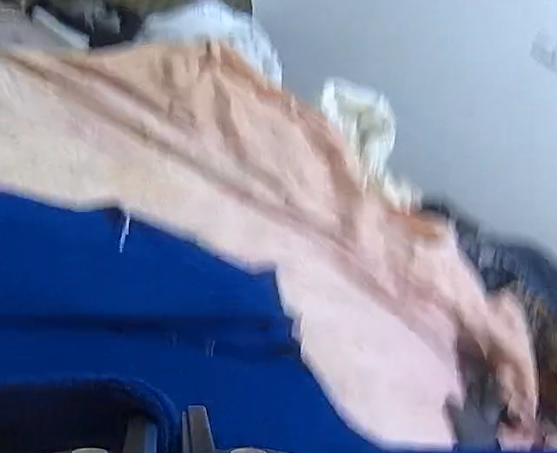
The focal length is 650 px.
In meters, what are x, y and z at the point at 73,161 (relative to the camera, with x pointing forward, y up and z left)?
(0.737, 0.078, 0.238)

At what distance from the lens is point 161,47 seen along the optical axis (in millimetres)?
1178

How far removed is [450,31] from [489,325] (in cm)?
178.6

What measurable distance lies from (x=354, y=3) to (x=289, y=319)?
2212 millimetres

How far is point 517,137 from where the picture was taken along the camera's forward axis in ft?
7.58

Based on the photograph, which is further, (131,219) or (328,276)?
(328,276)

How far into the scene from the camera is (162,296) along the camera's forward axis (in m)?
0.56

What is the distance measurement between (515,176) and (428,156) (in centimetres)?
35.1

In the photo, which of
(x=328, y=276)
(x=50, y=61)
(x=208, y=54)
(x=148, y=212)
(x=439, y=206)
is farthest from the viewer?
(x=439, y=206)

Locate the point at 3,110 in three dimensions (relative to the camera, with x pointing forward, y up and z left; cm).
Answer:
(75.9, 15.0, 34.0)

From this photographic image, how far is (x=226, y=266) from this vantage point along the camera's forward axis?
688 millimetres

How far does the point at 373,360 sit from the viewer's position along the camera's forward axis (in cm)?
70.3

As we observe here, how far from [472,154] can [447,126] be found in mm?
143

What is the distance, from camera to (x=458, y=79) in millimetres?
2409

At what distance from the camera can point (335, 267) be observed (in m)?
0.88

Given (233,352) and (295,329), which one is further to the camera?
(295,329)

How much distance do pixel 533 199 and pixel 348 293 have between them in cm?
171.7

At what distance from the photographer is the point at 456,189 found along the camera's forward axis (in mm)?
2430

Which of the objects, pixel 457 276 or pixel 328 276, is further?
pixel 457 276

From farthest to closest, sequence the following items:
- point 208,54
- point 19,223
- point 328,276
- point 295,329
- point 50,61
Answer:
point 208,54
point 50,61
point 328,276
point 295,329
point 19,223

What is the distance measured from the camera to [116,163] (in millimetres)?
797

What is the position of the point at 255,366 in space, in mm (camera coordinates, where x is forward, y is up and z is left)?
(554, -120, 18)

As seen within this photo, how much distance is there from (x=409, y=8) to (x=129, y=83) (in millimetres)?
1753
